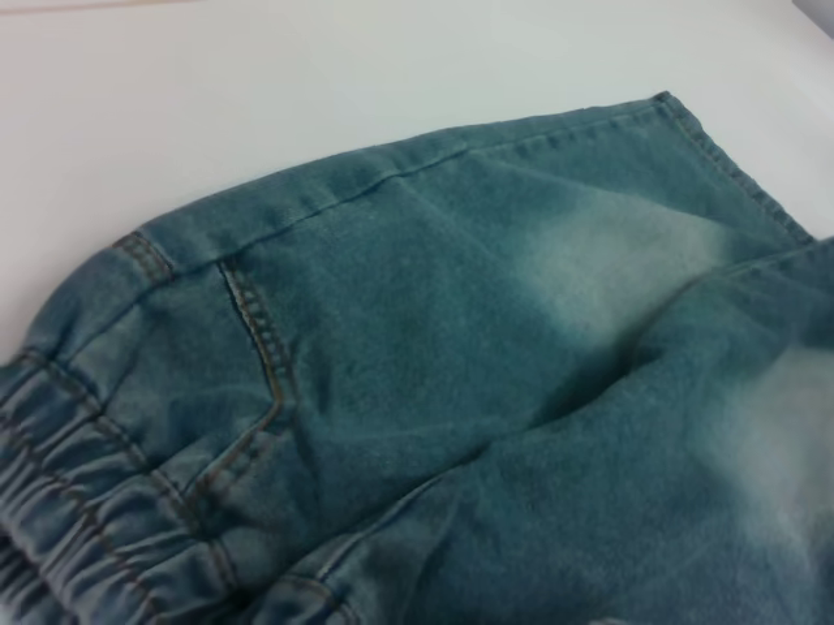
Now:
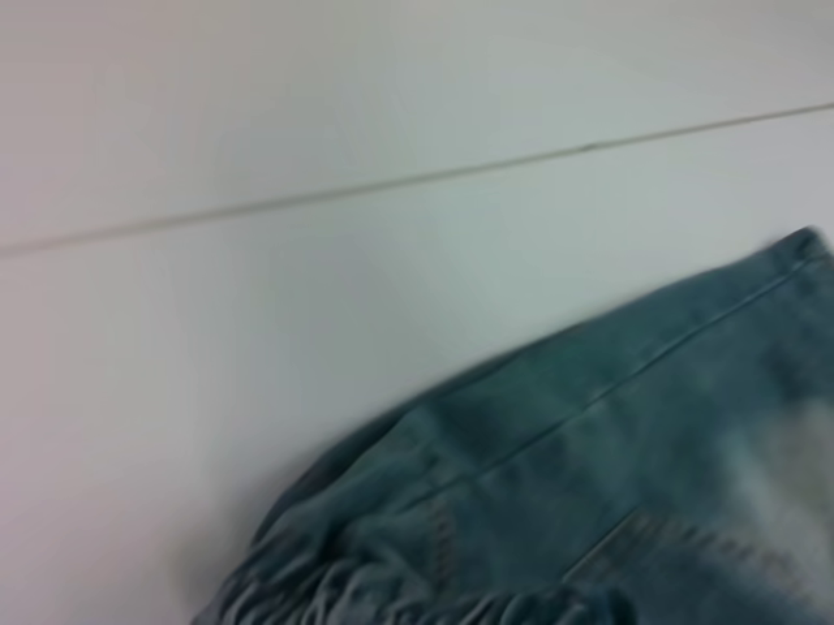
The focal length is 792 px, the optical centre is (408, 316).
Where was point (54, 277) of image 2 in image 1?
out of view
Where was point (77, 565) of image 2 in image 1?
out of view
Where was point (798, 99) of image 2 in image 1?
out of view
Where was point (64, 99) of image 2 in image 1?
out of view
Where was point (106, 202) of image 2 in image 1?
out of view
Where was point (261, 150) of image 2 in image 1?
out of view
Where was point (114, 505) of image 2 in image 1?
out of view
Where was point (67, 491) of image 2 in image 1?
out of view
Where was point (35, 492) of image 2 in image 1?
out of view
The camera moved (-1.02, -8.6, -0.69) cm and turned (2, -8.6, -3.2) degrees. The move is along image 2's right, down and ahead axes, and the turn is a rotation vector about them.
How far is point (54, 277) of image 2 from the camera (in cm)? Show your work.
Same point in image 1: out of view, so can't triangulate
Estimated depth ≈ 34.4 cm
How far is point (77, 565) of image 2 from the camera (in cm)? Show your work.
Same point in image 1: out of view, so can't triangulate
Estimated depth ≈ 28.2 cm
